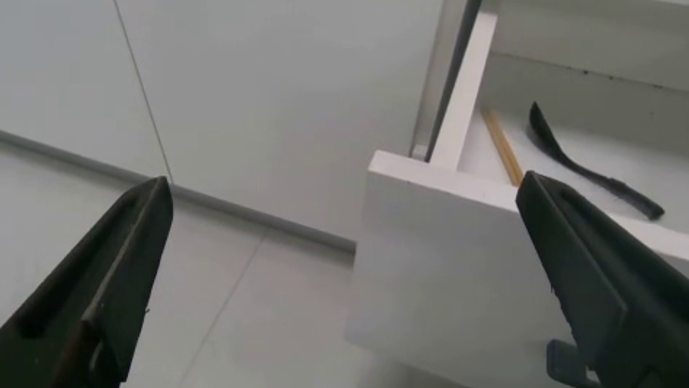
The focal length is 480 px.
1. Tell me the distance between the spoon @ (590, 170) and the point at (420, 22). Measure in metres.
0.232 m.
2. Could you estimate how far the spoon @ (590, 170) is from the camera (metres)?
0.498 m.
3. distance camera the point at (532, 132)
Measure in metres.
0.536 m.
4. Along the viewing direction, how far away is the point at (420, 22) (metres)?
0.442 m.
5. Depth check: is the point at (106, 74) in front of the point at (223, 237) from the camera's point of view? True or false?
True.
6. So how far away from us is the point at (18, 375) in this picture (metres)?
0.065 m.
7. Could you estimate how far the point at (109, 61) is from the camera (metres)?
0.605 m.
